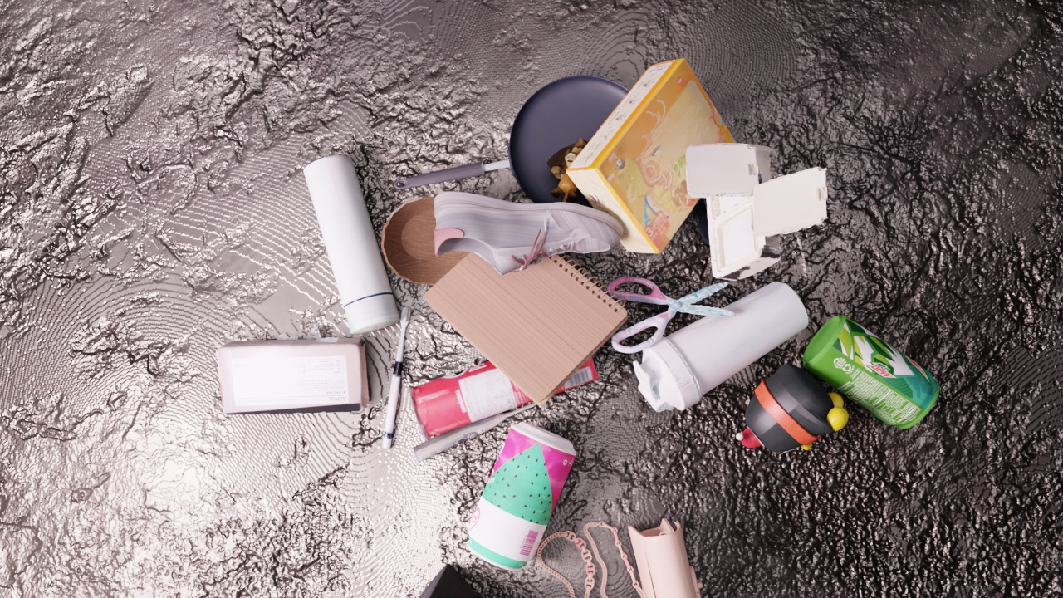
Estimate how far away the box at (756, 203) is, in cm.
83.8
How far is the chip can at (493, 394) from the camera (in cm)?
96.6
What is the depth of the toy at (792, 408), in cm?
95.0
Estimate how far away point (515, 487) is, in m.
0.898
